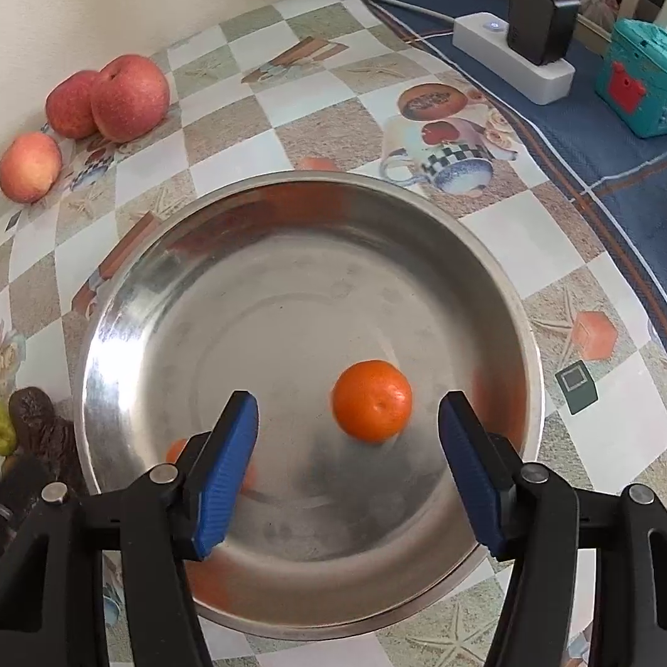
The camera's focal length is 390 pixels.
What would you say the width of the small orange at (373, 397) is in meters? 0.036 m.
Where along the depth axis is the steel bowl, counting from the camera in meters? 0.217 m.
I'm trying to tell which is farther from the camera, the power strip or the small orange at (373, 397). The power strip.
